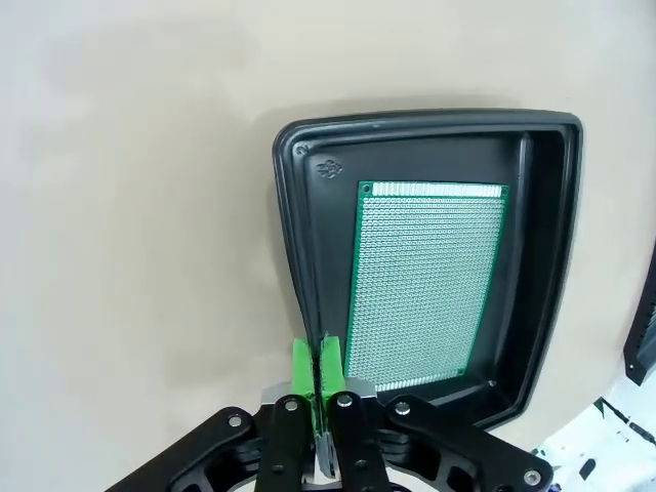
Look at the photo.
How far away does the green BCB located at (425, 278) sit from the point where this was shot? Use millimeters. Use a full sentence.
Seen from the camera, the green BCB located at (425, 278) lies at a depth of 161 mm.
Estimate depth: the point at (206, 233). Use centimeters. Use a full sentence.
The distance between the lens and the point at (206, 233) is 13.4 cm.
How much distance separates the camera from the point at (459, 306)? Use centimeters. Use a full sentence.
Relative to the camera, the point at (459, 306) sits at a depth of 17.4 cm.
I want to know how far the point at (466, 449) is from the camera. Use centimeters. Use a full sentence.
The camera is separated from the point at (466, 449) by 7.8 cm.
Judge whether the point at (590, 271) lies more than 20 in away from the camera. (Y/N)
N
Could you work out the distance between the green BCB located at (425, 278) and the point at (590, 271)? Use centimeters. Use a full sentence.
The point at (590, 271) lies at a distance from the green BCB located at (425, 278) of about 17.4 cm.
